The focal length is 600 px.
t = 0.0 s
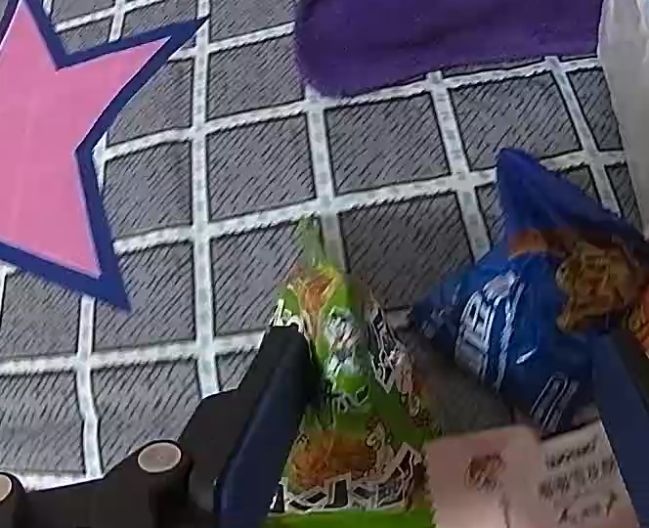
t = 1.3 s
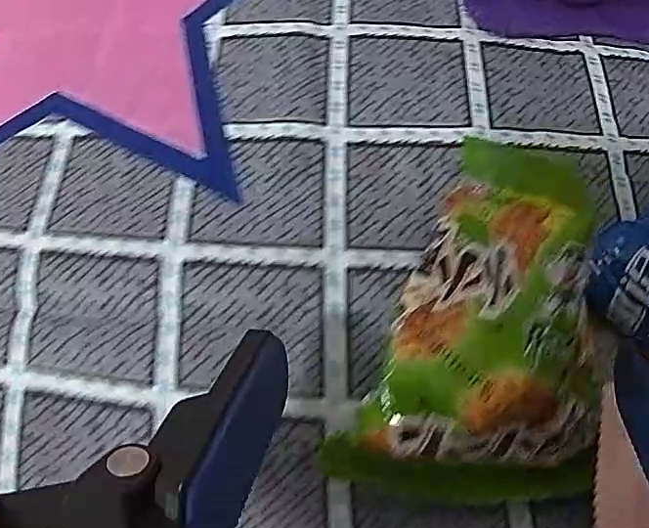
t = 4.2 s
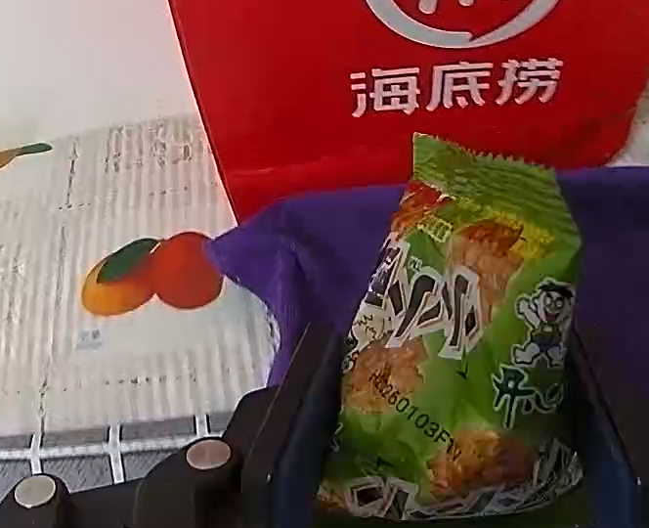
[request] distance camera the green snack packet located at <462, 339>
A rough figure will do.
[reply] approximately 10 cm
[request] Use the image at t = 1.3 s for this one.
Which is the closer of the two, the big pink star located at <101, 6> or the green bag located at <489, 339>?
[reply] the green bag
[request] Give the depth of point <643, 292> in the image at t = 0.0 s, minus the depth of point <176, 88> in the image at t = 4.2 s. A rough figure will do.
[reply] -24 cm
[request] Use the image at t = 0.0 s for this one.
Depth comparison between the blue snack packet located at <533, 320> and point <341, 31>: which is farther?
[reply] point <341, 31>
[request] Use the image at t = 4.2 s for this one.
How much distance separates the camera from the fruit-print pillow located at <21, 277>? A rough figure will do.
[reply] approximately 32 cm
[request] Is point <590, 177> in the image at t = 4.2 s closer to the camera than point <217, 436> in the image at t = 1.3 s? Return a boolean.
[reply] false
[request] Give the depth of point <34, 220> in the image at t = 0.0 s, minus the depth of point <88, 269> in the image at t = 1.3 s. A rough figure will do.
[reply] 5 cm
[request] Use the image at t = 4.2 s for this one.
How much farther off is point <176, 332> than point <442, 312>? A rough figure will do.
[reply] approximately 20 cm
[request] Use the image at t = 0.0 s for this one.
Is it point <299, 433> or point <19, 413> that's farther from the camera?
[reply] point <19, 413>
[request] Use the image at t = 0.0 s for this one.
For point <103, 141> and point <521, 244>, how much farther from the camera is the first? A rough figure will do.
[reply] approximately 7 cm
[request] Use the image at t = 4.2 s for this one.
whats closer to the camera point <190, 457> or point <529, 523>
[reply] point <190, 457>
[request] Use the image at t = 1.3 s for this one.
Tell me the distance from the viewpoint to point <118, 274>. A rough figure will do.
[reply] approximately 15 cm
